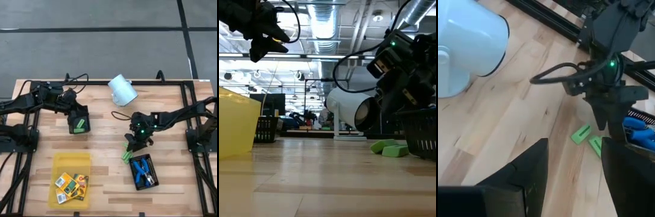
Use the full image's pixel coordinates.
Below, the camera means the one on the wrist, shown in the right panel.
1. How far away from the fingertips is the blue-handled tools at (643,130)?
0.373 metres.
